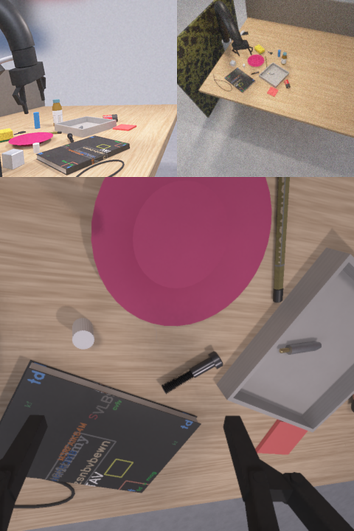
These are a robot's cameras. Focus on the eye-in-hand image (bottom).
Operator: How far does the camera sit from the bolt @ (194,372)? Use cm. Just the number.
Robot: 29.0
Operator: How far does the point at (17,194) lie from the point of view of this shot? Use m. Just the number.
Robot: 0.175
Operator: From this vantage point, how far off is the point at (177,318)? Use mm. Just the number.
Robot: 249
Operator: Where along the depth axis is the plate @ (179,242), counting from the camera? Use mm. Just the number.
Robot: 223
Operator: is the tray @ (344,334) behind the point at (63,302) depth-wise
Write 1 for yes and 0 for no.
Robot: 1
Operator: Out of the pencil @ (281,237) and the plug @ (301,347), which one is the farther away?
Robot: plug
